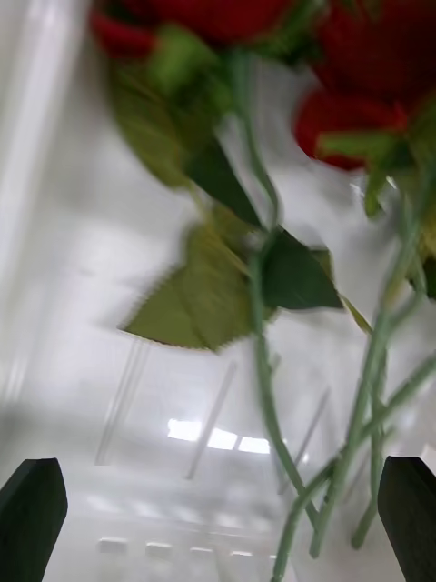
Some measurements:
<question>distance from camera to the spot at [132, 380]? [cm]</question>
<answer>The depth is 17.6cm.</answer>
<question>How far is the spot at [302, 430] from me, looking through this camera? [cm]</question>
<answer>Around 20.0cm.</answer>
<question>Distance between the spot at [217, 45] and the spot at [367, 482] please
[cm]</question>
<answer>Just about 23.9cm.</answer>
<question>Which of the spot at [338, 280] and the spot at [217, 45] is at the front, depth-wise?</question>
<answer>Going with the spot at [217, 45].</answer>
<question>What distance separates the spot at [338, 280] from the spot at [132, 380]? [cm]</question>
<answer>I'd say 11.6cm.</answer>
